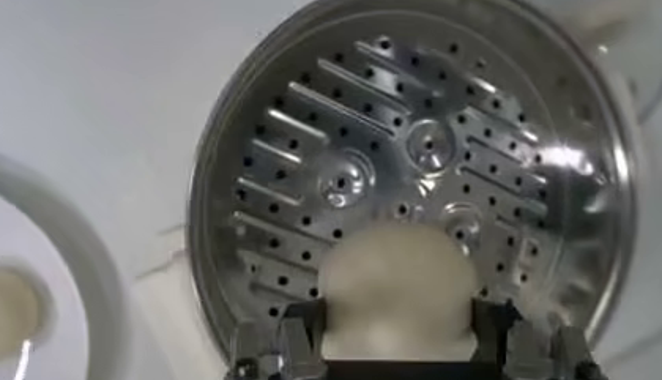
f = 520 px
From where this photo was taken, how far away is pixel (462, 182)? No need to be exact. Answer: Approximately 39 centimeters
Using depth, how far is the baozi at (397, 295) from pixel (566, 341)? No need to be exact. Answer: Approximately 8 centimeters
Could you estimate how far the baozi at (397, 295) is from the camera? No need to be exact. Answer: Approximately 23 centimeters
